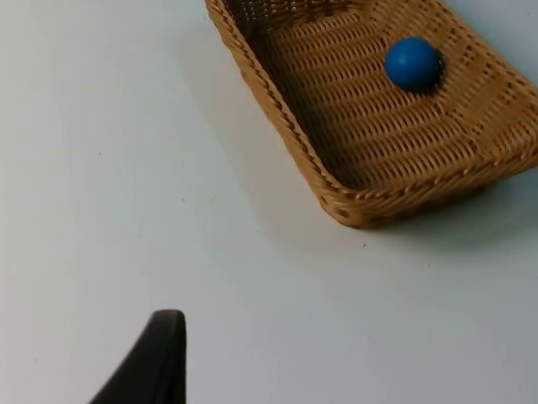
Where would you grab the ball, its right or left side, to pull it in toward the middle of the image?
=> left
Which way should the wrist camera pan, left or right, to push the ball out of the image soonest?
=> left
